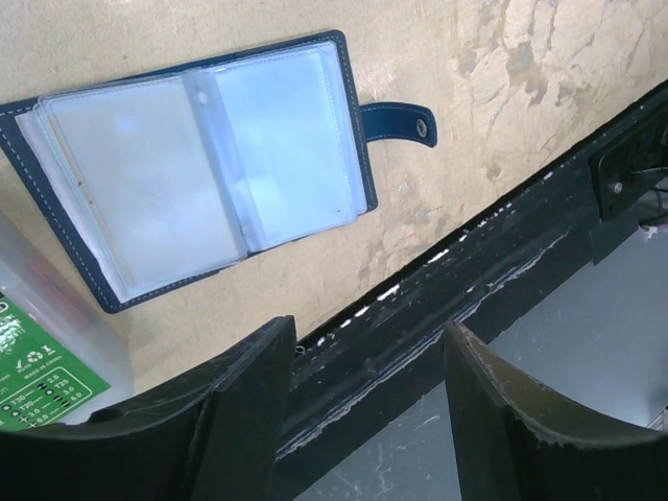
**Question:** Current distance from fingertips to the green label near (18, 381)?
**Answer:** 14.9 cm

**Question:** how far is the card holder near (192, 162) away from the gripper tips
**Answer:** 13.5 cm

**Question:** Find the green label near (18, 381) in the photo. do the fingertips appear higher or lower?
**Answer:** higher

